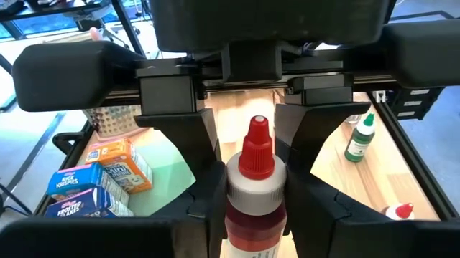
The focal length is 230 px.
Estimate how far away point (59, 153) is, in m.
1.740
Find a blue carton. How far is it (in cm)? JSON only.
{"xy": [72, 180], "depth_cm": 35.8}
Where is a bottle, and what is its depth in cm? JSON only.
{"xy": [363, 133], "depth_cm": 39.8}
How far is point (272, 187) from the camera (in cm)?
9.2
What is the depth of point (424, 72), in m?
0.089
